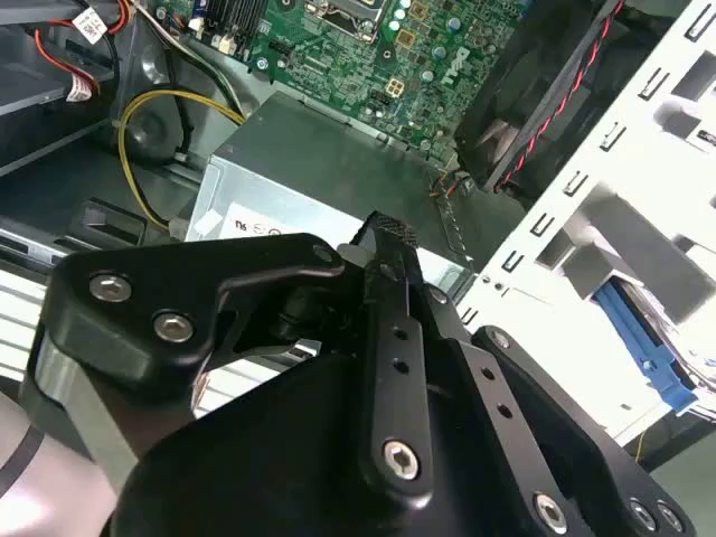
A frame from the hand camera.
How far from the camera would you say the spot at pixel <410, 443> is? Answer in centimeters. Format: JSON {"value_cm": 6.9}
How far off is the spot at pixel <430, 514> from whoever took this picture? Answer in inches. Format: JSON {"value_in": 2.6}
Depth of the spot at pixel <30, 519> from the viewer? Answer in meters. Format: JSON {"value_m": 0.371}
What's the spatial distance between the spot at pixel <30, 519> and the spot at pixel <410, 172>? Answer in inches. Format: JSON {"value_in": 16.7}
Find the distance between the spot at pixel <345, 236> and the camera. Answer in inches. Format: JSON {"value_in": 8.7}
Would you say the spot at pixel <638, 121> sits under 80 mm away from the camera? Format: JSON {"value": false}
